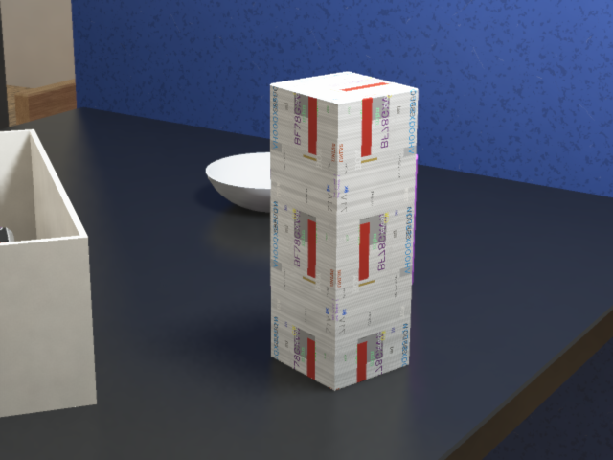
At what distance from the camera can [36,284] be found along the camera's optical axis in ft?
2.68

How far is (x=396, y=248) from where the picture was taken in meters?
0.88

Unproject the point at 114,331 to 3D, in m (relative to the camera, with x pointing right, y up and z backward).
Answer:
(-0.149, -0.078, -0.975)

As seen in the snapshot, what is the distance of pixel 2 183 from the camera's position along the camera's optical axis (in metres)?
1.09

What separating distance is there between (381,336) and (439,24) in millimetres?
574

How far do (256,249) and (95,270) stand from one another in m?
0.15

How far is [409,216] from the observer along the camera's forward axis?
879mm

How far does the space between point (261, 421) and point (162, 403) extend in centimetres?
7.3

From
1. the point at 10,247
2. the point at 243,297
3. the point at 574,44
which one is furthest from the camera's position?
the point at 574,44

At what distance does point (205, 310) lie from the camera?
1015 mm

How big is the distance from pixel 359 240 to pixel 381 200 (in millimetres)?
31

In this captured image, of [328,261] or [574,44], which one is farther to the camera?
[574,44]

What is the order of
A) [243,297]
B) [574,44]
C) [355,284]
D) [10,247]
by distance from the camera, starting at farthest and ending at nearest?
[574,44] → [243,297] → [355,284] → [10,247]

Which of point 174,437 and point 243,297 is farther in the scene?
point 243,297

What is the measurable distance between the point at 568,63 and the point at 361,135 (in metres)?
0.54

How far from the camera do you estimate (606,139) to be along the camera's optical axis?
4.274 feet

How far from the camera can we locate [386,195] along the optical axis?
85.9cm

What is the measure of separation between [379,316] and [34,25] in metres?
4.05

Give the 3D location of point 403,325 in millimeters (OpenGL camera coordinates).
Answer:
(70, -68, -903)

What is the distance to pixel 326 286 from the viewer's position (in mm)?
860

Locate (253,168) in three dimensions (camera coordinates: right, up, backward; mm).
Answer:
(-56, 65, -1334)

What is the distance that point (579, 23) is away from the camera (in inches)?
50.61

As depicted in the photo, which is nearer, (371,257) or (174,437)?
(174,437)
